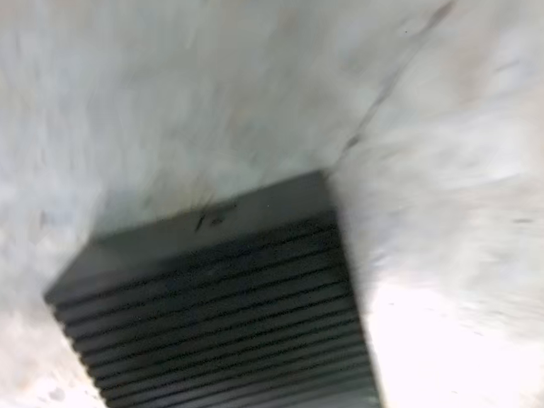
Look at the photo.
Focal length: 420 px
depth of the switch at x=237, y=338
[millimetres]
95 mm
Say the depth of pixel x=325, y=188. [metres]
0.098 m
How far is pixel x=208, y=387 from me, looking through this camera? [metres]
0.098 m
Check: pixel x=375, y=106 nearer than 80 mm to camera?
nope
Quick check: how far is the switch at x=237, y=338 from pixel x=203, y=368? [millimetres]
11 mm
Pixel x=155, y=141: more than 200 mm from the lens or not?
nope
